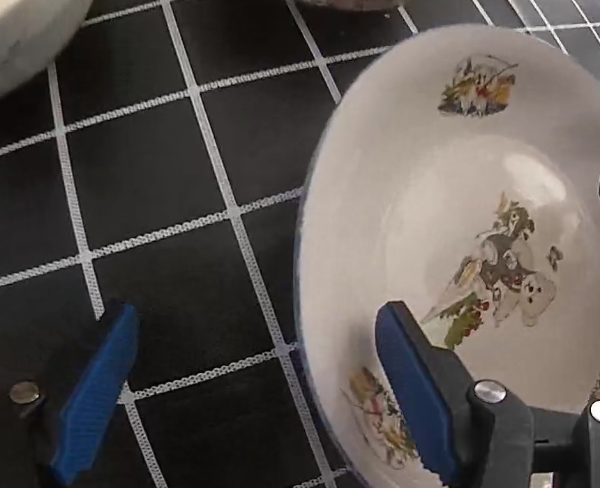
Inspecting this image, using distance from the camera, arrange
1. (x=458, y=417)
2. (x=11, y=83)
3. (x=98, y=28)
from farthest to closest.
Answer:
(x=98, y=28) > (x=11, y=83) > (x=458, y=417)

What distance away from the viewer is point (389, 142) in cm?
12.0

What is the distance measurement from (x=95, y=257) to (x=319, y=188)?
0.07 metres

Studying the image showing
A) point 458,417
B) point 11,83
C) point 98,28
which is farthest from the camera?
point 98,28

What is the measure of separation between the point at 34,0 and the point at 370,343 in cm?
12.5

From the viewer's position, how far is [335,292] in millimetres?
105

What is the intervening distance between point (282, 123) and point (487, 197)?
77 millimetres

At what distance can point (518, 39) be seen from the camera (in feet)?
0.43

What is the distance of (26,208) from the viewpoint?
0.379ft

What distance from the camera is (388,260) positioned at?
0.12 metres

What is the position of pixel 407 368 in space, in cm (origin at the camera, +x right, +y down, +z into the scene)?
(2.5, 2.9, 9.2)

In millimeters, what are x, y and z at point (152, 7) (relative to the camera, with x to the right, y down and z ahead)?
(-55, -90, 138)

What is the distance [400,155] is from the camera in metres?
0.12

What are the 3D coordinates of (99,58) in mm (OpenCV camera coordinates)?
(-71, -65, 130)

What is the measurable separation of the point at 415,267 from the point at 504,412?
0.07 metres

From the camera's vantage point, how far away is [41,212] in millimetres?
116

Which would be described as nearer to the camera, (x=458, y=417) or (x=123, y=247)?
(x=458, y=417)

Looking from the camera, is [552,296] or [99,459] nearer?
[99,459]

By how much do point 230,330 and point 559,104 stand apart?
0.15 meters

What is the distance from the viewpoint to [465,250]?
13.7 centimetres

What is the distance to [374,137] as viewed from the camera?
0.373ft

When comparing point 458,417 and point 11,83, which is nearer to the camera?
point 458,417

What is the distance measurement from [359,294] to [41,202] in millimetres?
101
